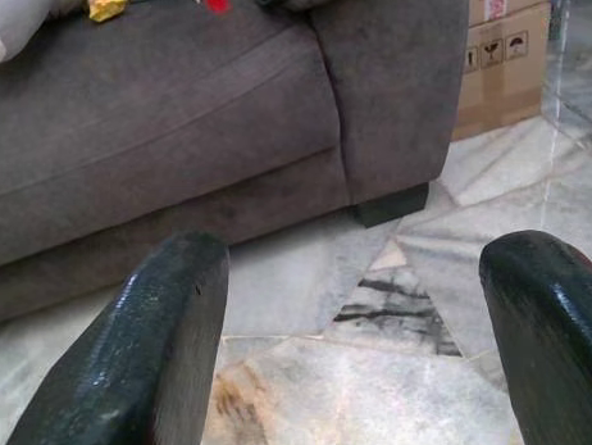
depth from camera for the point at column 27, row 212
Answer in centimetres.
Answer:
about 70.5 cm
Range to the point at column 28, row 230, in centimetres?
Answer:
about 72.6 cm
Does the camera see the point at column 172, row 127 from a shorter distance than the point at column 476, row 51? True or false?
Answer:
true
How far is the point at column 148, row 119 from where the picture was taken, in centimetres?
Answer:
about 66.8 cm
Find the depth of the point at column 390, row 364. Answer in centimetres.
Answer:
about 73.1 cm
Let me know whether the point at column 135, row 158 is farther from the camera than 30 cm. True or false?
Answer:
true
